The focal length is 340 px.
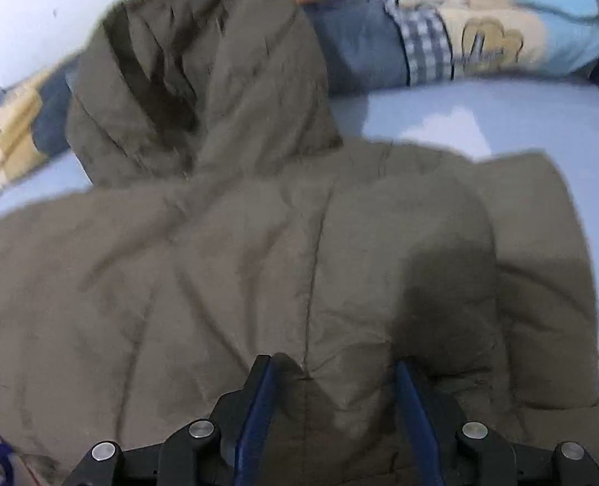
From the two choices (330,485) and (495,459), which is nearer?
(495,459)

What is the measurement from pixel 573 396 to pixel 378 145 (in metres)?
0.213

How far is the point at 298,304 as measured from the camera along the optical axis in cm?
12.7

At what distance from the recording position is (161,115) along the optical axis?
292mm

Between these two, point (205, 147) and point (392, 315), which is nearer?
point (392, 315)

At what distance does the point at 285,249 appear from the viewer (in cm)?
14.3

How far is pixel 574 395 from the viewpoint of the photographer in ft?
0.323

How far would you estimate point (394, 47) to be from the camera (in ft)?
1.035

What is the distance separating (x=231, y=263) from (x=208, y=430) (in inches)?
3.17

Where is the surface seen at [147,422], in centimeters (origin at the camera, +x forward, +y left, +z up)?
(11.1, 6.2, -6.8)

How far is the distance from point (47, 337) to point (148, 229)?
0.260ft

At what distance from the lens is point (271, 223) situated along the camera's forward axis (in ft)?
0.501

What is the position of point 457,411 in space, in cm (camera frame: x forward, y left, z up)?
(7.5, -4.1, -4.4)

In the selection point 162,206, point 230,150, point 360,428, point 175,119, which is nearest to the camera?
point 360,428

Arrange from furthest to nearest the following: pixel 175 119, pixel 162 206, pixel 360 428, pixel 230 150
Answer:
1. pixel 175 119
2. pixel 230 150
3. pixel 162 206
4. pixel 360 428

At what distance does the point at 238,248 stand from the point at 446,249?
8.6cm

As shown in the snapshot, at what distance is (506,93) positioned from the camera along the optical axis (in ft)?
1.086

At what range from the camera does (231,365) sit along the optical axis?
0.401 ft

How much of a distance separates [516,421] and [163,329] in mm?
150

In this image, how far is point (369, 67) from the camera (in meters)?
0.330

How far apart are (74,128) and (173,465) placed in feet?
1.088

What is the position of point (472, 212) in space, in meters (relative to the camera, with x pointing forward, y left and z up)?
(0.136, -0.075, 0.015)

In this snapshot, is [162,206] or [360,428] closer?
[360,428]
